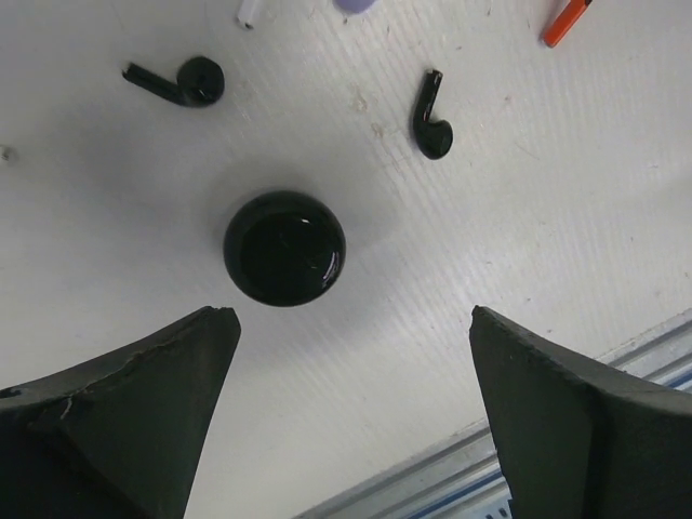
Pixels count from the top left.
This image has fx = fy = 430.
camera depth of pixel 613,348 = 25.3 centimetres
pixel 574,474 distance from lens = 7.9 centimetres
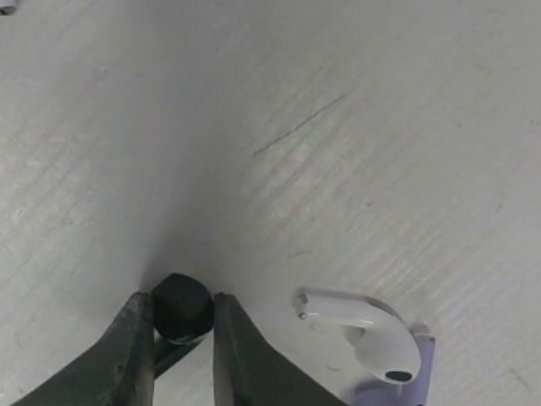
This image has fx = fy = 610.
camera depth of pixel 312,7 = 13.0 centimetres
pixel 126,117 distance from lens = 13.2 centimetres
